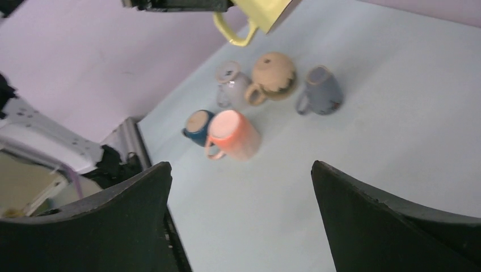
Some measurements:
Which direction, right or left, would the blue mug near column 194, row 131 travel in this view if relocated farther from the gripper on the same side?

Left.

In a re-render with exponential distance fog, which would show weaker contrast, the yellow-green mug near column 266, row 12 or the blue mug near column 194, row 131?

The blue mug.

As the wrist camera sees it, which direction, right or left, brings the gripper toward contact with the blue mug near column 194, row 131?

Left.

To stretch a string straight from the camera to one object, which needs the longer string, the blue mug near column 194, row 131 or the yellow-green mug near column 266, row 12?

The blue mug.

